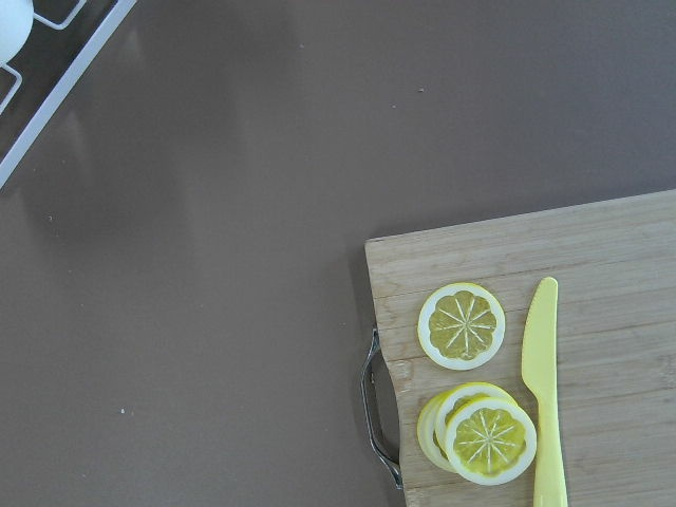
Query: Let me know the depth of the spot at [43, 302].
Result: Roughly 14 inches from the viewpoint.
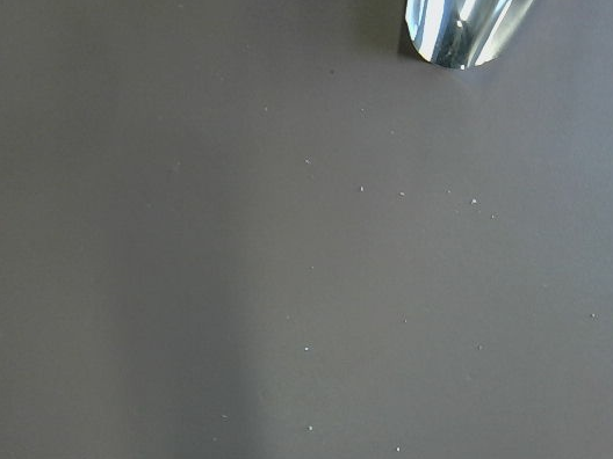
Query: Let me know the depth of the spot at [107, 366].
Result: Roughly 15 inches from the viewpoint.
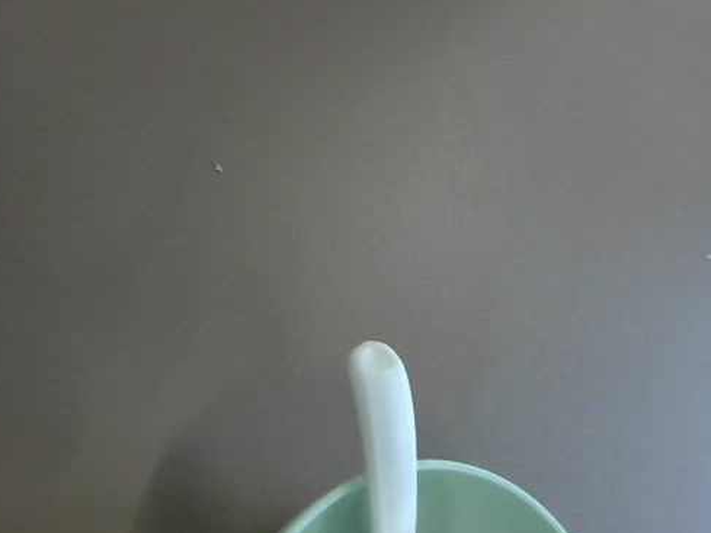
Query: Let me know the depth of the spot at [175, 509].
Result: Roughly 9 inches from the viewpoint.
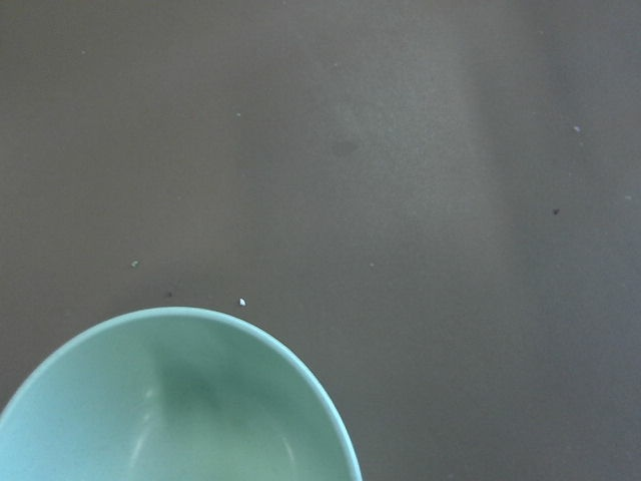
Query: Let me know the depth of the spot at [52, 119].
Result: Roughly 10 inches from the viewpoint.
